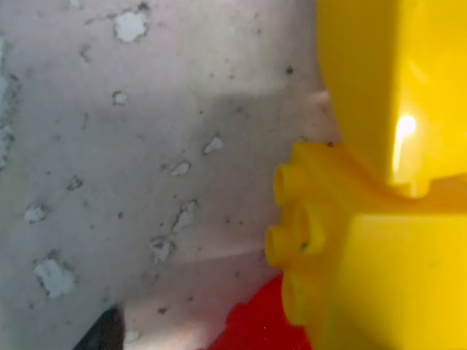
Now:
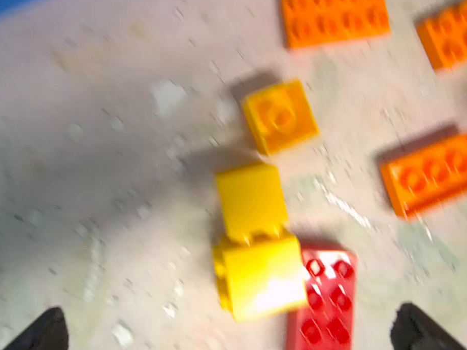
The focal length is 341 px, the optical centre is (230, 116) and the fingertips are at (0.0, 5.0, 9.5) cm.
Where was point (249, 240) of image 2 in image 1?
[420, 191]
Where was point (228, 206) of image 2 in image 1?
[399, 86]
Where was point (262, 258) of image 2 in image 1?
[442, 247]
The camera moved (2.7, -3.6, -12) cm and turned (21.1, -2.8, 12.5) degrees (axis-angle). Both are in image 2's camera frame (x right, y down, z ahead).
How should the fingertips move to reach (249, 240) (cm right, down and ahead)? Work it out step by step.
In image 1: (420, 191)
Lens distortion: small
Without the rotation = (420, 191) rotated by (-21.1, 2.8, -12.5) degrees = (501, 289)
Disparity in x = 501 − 249 = 252 px
Pixels from centre = 501 − 230 = 271 px
Depth = (focal length × move right − pixels from centre × move ahead) ÷ disparity = (341 × 2.7 − 271 × (-12)) ÷ 252 = (920.7 − (-3252)) ÷ 252 = 4172.7 ÷ 252 = 16.6 cm
Right of the camera ≈ 0.9 cm
Down from the camera ≈ 5.6 cm
Offset = (right, down, depth) − fingertips = (0.9, 5.6, 16.6) − (0.0, 5.0, 9.5) = (0.9, 0.6, 7.1) cm
Between the fingers? no
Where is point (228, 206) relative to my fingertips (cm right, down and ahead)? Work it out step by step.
In image 1: (399, 86)
Lens distortion: small
Without the rotation = (399, 86) rotated by (-21.1, 2.8, -12.5) degrees = (426, 174)
Disparity in x = 426 − 228 = 198 px
Pixels from centre = 426 − 230 = 196 px
Depth = (focal length × move right − pixels from centre × move ahead) ÷ disparity = (341 × 2.7 − 196 × (-12)) ÷ 198 = (920.7 − (-2352)) ÷ 198 = 3272.7 ÷ 198 = 16.5 cm
Right of the camera ≈ -0.1 cm
Down from the camera ≈ 4.1 cm
Offset = (right, down, depth) − fingertips = (-0.1, 4.1, 16.5) − (0.0, 5.0, 9.5) = (-0.1, -0.9, 7.0) cm
Between the fingers? no
